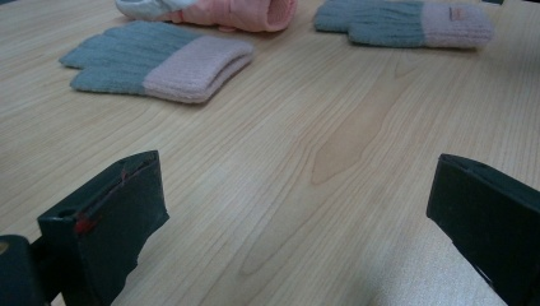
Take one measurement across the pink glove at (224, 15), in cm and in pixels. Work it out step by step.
Physical size: about 13.5 cm
Edges: (162, 15), (292, 15)
Apparent size = 292 - 162 = 130 px
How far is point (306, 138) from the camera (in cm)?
17.3
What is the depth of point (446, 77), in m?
0.217
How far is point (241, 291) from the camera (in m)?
0.113
